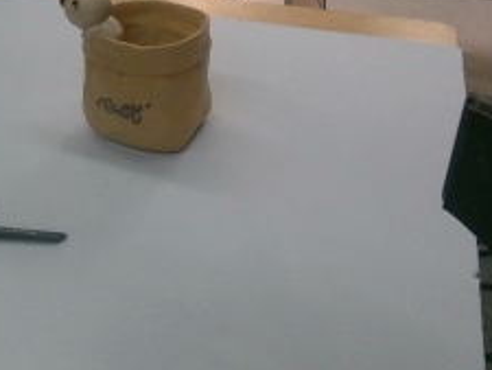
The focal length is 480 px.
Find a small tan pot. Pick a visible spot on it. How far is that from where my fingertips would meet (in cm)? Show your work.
Where the fingertips would meet: at (224, 154), depth ≈ 11.2 cm
Small tan pot: at (147, 90), depth ≈ 28.0 cm
Ahead = object depth − fingertip depth = 28.0 − 11.2 = 16.8 cm
Right of the fingertips ≈ -3.2 cm
Down from the fingertips ≈ -2.7 cm
Straight-line distance = √(ahead² + right² + down²) = √(16.8² + (-3.2)² + (-2.7)²) = 17.3 cm
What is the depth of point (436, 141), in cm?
30.4
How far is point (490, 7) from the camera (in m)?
2.186
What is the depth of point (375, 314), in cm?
20.7
